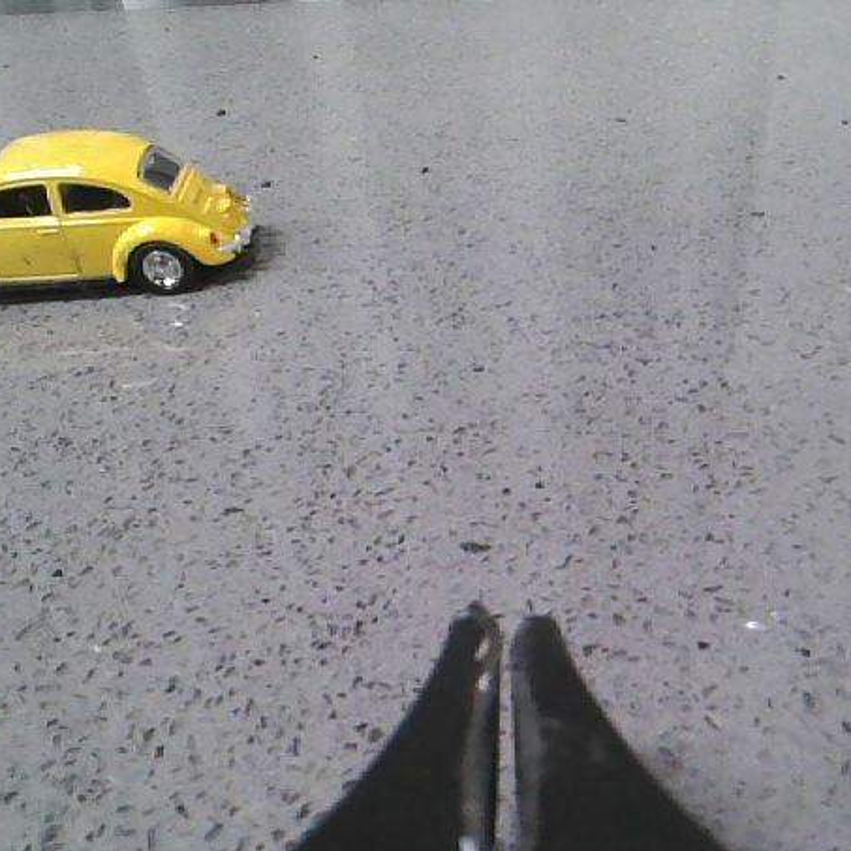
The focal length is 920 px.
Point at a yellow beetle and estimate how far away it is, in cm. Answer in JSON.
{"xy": [70, 205], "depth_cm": 27.1}
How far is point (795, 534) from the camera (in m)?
0.189
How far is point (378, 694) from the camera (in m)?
0.162
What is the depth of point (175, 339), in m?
0.263
